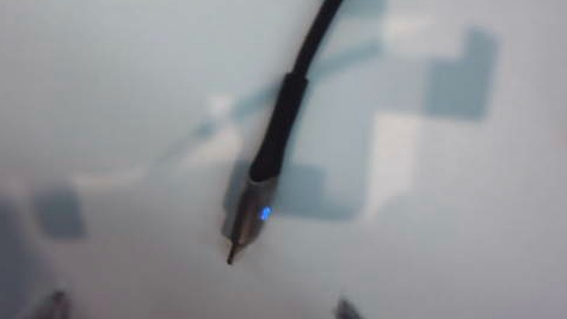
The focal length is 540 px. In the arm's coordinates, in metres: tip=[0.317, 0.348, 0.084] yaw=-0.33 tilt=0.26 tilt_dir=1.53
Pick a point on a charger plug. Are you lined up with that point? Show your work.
Charger plug: at (251, 216)
Where the gripper would land: (233, 181)
Offset right in the image ~ 0.005 m
Offset up in the image ~ -0.008 m
Image right, in the arm's axes = (cos(yaw), sin(yaw)) = (cos(-0.33), sin(-0.33)) = (0.946, -0.324)
Image up, in the arm's axes = (-sin(yaw), cos(yaw)) = (0.324, 0.946)
Move = offset right * image right + offset up * image up = 0.005 * (0.946, -0.324) + (-0.008) * (0.324, 0.946) = (0.002, -0.009) m
Goal = tip + move = (0.317, 0.348) + (0.002, -0.009) = (0.319, 0.339) m
Distance to move = sqrt(0.002**2 + (-0.009)**2) = 0.009 m
Lined up (within 0.02 m)? 0.009 < 0.02, so yes
